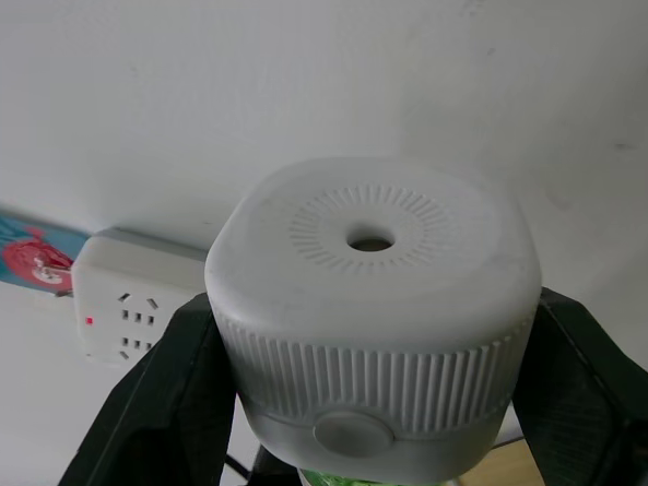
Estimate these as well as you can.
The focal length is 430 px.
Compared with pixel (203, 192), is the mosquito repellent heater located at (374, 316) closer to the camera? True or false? true
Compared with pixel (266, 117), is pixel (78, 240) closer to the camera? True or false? false
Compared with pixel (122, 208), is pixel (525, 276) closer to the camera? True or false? true
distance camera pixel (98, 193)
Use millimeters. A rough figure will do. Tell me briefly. The camera's distance to pixel (98, 193) comes out to 226 mm.
